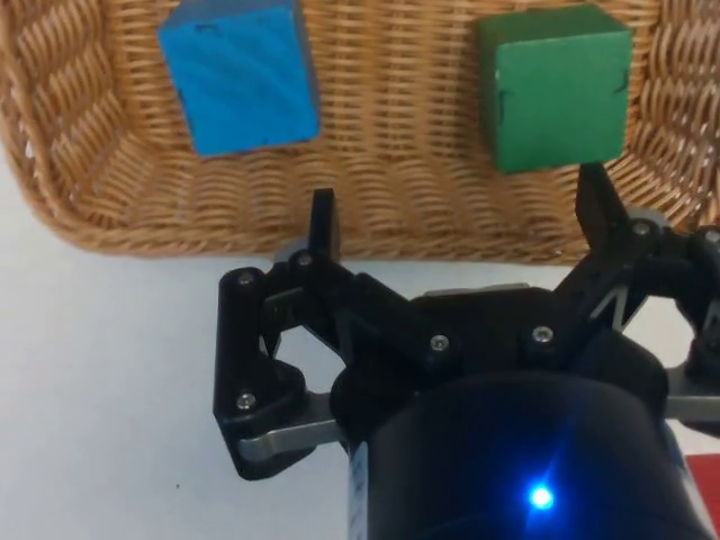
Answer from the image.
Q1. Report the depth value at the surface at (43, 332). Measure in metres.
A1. 0.398 m

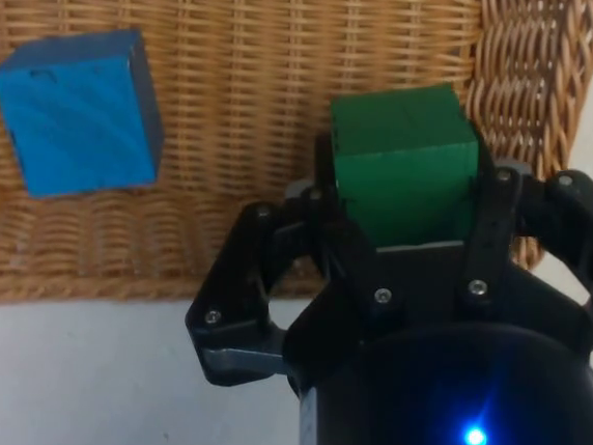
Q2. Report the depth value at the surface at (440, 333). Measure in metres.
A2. 0.120 m

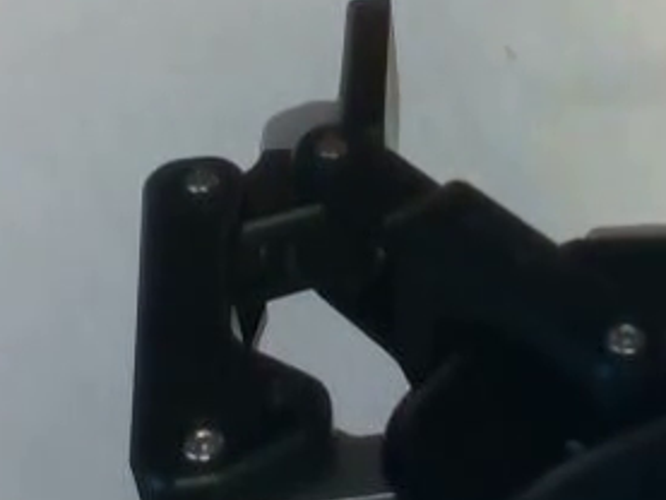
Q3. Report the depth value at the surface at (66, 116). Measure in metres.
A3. 0.481 m

